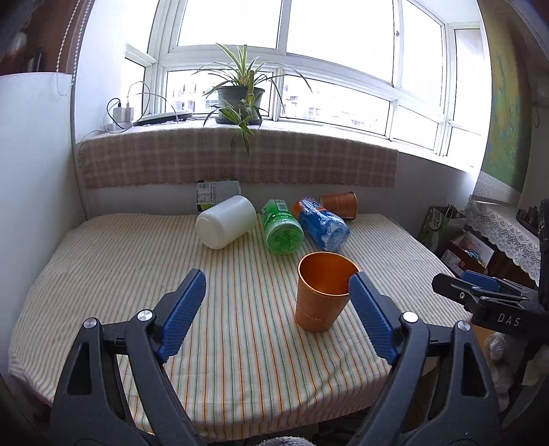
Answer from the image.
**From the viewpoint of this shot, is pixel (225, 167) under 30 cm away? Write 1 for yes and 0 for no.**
0

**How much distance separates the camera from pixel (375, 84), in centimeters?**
Around 115.5 cm.

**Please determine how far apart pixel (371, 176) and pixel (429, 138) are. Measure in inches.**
Around 66.2 in.

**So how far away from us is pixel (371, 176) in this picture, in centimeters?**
Around 57.0 cm.

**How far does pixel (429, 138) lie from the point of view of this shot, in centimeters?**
Around 152.7 cm.

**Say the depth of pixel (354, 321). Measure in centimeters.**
Around 24.6 cm.

